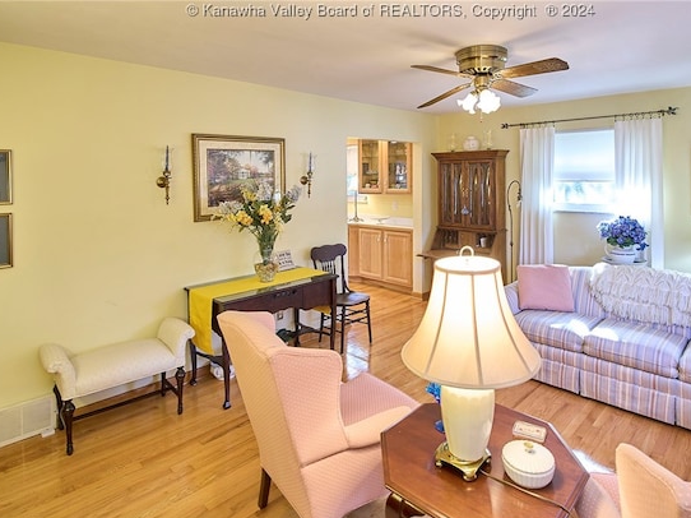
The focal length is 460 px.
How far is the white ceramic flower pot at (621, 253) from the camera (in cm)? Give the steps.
Edges: (605, 253), (637, 255)
Physical size ≈ 30.6 cm
Size in pixels = √((637 − 605)² + (255 − 253)²) = 32 px
Distance from the camera = focal length × physical size ÷ size in pixels = 460 × 30.6 ÷ 32 = 439.9 cm
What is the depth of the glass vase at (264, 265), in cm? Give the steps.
Edges: (266, 242), (266, 282)
Physical size ≈ 34.4 cm
Size in pixels = 282 − 242 = 40 px
Distance from the camera = focal length × physical size ÷ size in pixels = 460 × 34.4 ÷ 40 = 395.6 cm
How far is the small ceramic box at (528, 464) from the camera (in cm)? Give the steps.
Edges: (502, 464), (555, 464)
Physical size ≈ 17.0 cm
Size in pixels = 555 − 502 = 53 px
Distance from the camera = focal length × physical size ÷ size in pixels = 460 × 17.0 ÷ 53 = 147.5 cm
